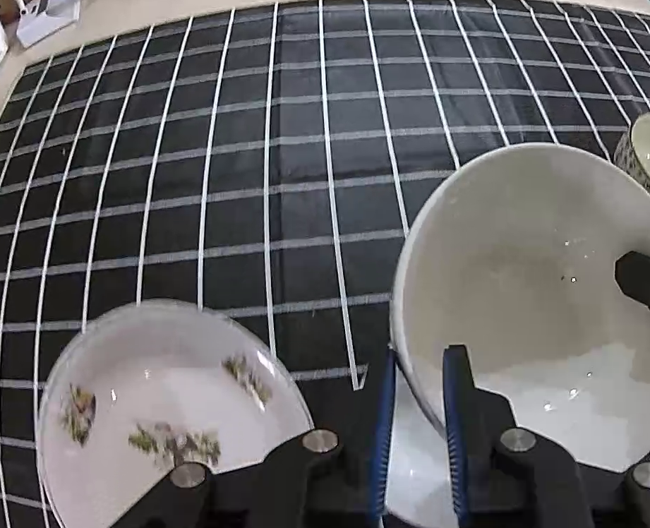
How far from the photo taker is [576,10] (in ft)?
1.386

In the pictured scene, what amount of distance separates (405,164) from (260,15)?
0.849 feet

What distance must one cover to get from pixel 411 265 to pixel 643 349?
9.5cm

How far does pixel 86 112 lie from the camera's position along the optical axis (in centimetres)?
38.3

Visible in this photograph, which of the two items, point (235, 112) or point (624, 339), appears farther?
point (235, 112)

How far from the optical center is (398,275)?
0.370 feet

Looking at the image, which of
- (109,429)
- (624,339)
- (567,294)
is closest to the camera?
(624,339)

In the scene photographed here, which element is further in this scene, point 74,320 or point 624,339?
point 74,320

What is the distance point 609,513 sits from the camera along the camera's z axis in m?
0.054

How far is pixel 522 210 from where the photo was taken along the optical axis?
14.2 cm

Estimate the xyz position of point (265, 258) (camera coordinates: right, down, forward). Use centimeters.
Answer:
(-4.3, -0.4, 30.8)

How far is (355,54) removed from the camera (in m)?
0.389

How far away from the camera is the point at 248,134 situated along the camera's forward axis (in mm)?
354

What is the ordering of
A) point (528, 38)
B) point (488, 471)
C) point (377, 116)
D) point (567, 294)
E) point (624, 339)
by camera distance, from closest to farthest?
1. point (488, 471)
2. point (624, 339)
3. point (567, 294)
4. point (377, 116)
5. point (528, 38)

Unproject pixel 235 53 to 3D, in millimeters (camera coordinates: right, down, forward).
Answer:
(-100, -210, 399)

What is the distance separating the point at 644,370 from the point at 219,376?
0.220m

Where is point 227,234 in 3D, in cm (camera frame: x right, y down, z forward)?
(-7.3, -2.1, 31.7)

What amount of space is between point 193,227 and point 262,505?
0.281m

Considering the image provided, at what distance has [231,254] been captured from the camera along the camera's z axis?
0.311 m

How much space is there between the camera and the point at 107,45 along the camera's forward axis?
1.400 ft

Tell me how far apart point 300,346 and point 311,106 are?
0.207m

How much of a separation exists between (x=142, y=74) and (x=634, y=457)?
490mm

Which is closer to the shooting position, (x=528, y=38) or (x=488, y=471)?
(x=488, y=471)
